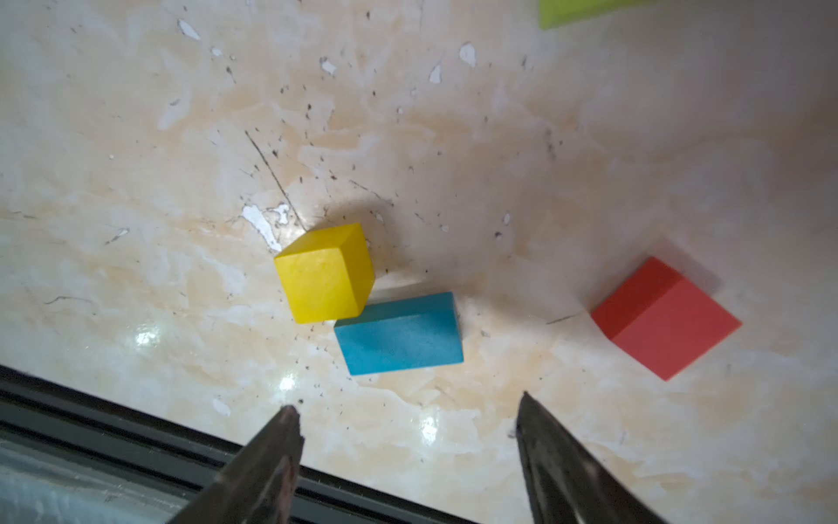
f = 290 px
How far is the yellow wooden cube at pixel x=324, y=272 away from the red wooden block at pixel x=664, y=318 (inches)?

Just about 4.6 in.

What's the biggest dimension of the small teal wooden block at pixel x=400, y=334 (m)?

Maybe 0.049 m.

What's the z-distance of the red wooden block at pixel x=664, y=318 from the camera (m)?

It's about 0.099 m away.

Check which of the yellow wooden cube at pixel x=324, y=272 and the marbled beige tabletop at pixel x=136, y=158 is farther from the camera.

The more distant is the marbled beige tabletop.

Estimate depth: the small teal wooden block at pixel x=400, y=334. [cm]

The camera is 11.6 cm from the small teal wooden block at pixel x=400, y=334.

